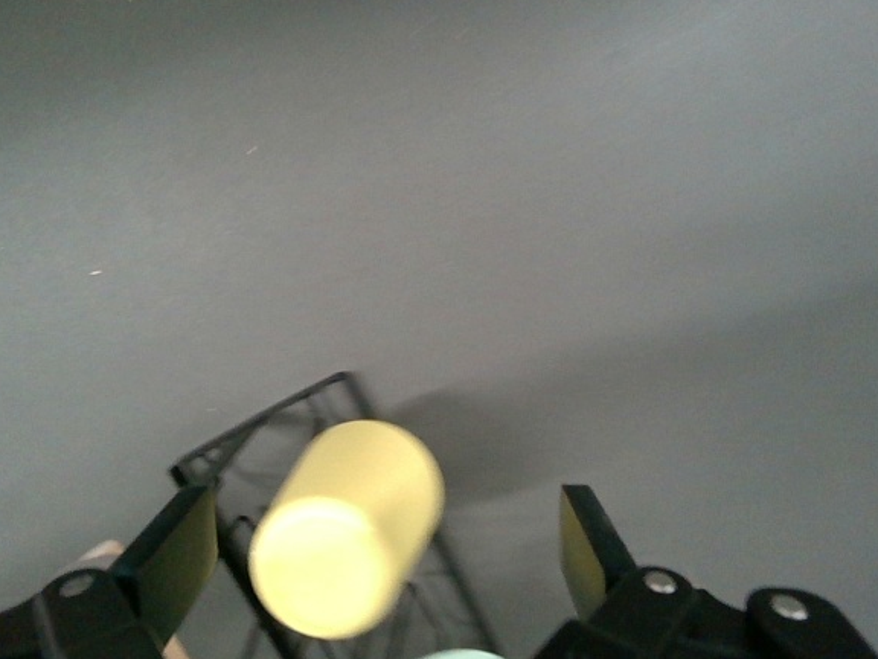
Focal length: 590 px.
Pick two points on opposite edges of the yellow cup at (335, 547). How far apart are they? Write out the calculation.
True size ≈ 11.1 cm
Endpoints: (288, 627), (406, 430)
Apparent size = √((406 − 288)² + (627 − 430)²) = 230 px
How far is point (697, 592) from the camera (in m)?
0.103
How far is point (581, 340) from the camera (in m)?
0.372
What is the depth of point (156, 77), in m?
0.357
